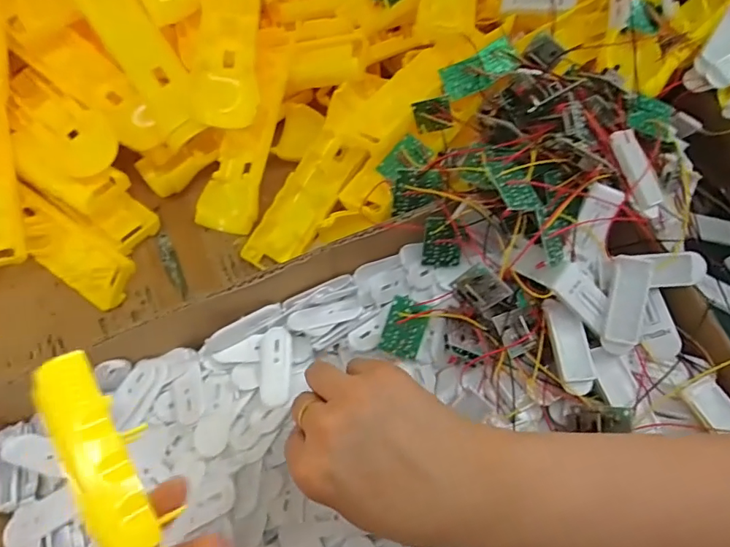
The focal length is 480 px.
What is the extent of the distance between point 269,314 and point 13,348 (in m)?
0.20

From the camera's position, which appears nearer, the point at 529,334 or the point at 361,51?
the point at 529,334

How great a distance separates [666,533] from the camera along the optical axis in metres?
0.20

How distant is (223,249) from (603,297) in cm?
28.2

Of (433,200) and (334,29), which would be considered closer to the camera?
(433,200)

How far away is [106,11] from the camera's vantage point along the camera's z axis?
359 millimetres

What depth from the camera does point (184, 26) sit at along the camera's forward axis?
0.39 metres

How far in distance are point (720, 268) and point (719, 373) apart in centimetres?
16.0

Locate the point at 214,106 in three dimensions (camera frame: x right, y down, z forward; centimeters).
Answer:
(-11.4, -12.6, 36.3)

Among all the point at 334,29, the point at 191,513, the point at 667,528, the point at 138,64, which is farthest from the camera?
the point at 334,29

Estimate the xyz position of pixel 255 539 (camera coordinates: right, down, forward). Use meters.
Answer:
(-0.063, 0.152, 0.275)

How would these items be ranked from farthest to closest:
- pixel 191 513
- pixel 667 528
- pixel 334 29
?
pixel 334 29, pixel 191 513, pixel 667 528

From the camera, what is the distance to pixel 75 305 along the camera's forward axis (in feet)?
1.22

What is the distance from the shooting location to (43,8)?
367 mm

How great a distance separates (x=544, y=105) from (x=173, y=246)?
298 mm

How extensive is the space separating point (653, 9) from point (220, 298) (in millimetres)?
383

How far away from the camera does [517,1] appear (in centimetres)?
38.9

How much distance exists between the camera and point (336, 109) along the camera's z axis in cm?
38.7

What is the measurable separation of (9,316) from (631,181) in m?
0.45

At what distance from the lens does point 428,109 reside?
1.086 ft

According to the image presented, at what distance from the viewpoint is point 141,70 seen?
367 mm

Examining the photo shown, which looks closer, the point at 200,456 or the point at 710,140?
the point at 200,456

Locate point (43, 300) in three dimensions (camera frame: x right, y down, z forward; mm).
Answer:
(-250, 21, 374)
